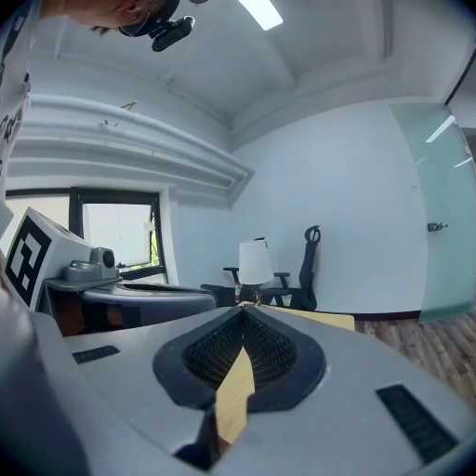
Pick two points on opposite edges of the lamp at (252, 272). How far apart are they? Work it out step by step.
Actual size: about 14.1 cm
Edge pixels: (239, 275), (271, 269)
Apparent size = sqrt((271 - 239)^2 + (275 - 269)^2) = 33 px
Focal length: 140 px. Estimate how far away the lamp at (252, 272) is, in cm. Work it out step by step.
Distance = focal length * actual size / apparent size = 140 * 14.1 / 33 = 59.8 cm
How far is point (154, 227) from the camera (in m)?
1.495
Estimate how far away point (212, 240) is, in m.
1.794
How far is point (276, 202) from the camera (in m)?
1.667
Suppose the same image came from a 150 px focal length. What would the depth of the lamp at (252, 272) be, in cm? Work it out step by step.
Distance = focal length * actual size / apparent size = 150 * 14.1 / 33 = 64.1 cm
